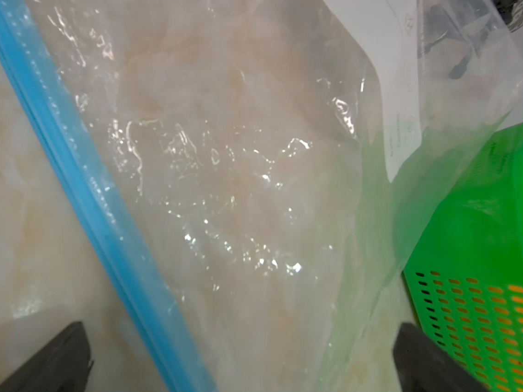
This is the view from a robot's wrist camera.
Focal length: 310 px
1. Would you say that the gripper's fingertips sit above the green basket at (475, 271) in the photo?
No.
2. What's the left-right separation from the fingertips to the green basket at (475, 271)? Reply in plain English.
The lateral shift required before the jaws line up with the green basket is 15.6 cm right.
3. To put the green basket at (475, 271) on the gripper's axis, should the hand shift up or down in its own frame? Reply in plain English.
In the gripper's own frame, pointing straight at the green basket at (475, 271) requires the gripper to move down.
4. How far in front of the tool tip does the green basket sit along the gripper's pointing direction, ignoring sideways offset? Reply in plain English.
Along where the gripper points, the separation between its tips and the green basket is 9.8 cm.
